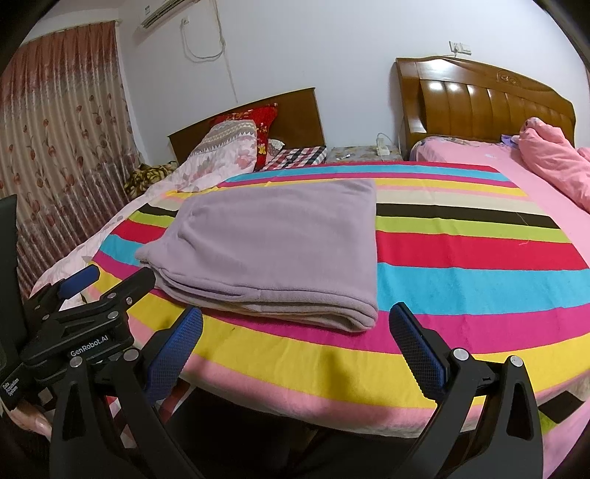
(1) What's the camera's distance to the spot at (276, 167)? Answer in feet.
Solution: 4.4 ft
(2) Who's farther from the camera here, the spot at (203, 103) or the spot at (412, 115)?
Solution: The spot at (203, 103)
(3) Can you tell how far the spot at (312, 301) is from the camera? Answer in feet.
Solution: 0.6 ft
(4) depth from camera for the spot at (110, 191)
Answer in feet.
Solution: 5.3 ft
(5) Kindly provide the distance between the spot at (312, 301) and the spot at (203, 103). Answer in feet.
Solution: 6.8 ft
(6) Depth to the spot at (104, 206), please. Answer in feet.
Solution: 5.1 ft
